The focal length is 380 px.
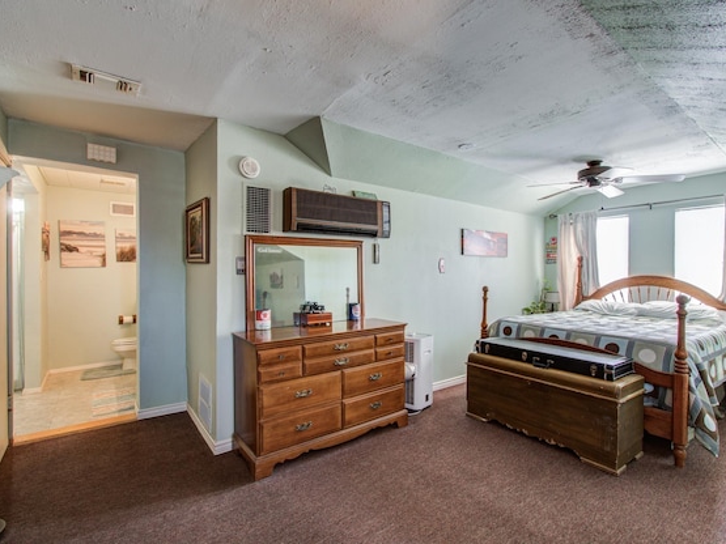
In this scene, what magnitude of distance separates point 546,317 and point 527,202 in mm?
1774

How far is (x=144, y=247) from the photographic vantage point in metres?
3.54

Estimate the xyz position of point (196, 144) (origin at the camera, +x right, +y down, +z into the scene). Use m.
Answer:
(-1.46, -1.12, 3.34)

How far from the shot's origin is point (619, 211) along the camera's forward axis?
5039 millimetres

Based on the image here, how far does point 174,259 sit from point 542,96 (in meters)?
3.39

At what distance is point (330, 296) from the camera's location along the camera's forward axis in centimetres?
346

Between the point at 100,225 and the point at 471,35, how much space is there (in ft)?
17.9

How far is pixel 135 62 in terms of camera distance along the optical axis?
2.06 metres

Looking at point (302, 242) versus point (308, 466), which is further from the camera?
point (302, 242)

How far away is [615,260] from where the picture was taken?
5.13 m

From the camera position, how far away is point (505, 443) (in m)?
2.94

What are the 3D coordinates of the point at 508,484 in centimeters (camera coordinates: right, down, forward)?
(93, 136, 238)

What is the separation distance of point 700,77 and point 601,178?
6.11 ft

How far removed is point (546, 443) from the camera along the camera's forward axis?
9.60ft

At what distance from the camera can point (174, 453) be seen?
286 cm

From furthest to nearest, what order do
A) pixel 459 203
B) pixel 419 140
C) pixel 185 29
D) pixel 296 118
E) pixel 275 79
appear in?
pixel 459 203 > pixel 419 140 > pixel 296 118 > pixel 275 79 > pixel 185 29

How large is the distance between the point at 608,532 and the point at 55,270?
6294 millimetres

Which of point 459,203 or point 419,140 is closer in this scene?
point 419,140

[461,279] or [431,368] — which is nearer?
[431,368]

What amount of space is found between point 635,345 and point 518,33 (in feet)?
8.14

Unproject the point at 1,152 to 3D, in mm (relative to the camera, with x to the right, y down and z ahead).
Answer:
(-2530, -839, 2694)

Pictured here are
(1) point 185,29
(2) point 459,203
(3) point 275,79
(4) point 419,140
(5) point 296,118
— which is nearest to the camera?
(1) point 185,29

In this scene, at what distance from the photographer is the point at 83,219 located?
204 inches
